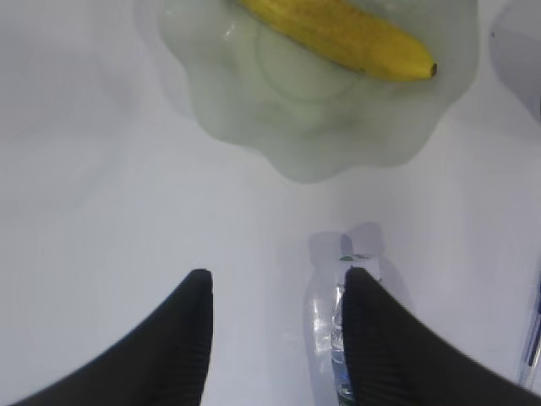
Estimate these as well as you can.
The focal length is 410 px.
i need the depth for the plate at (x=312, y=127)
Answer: Roughly 33.8 centimeters.
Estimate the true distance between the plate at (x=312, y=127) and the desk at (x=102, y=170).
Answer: Roughly 17.2 centimeters.
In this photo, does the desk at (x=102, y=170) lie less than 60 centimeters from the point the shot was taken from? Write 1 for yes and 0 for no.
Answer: 1
